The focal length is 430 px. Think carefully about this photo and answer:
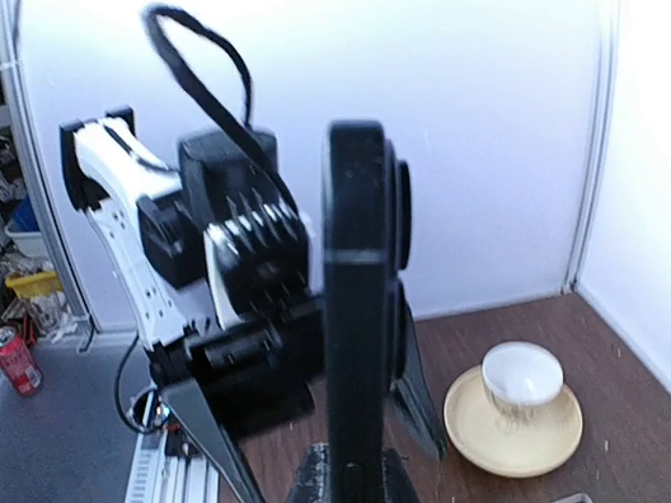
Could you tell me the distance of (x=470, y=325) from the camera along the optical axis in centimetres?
74.4

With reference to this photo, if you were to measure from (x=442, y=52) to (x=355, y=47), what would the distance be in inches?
5.54

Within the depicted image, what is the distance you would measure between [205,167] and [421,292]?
65.6 centimetres

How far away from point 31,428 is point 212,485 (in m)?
0.342

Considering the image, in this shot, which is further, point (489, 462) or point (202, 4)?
point (202, 4)

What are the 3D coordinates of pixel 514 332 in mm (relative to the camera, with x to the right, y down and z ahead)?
(317, 146, 716)

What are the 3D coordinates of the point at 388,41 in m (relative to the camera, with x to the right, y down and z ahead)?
(0.078, -0.317, 0.595)

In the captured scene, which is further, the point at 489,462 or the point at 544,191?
the point at 544,191

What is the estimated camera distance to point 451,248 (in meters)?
0.789

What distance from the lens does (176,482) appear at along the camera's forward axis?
1.615 ft

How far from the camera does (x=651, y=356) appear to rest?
1.994ft

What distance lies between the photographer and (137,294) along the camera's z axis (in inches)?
19.46

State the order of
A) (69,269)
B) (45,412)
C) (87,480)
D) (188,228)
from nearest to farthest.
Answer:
1. (188,228)
2. (87,480)
3. (45,412)
4. (69,269)

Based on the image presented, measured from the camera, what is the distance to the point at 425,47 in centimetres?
60.6

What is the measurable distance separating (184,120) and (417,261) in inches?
18.70

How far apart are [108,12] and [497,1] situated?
603mm

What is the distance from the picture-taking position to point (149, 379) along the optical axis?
660 mm

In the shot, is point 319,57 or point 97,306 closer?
point 319,57

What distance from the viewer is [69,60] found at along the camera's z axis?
533 mm

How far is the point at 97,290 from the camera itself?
732 mm

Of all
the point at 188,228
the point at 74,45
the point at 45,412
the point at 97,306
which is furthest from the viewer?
the point at 97,306

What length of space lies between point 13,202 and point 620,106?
1538 millimetres

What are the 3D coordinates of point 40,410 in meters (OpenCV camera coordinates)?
(-0.503, 0.273, 0.582)
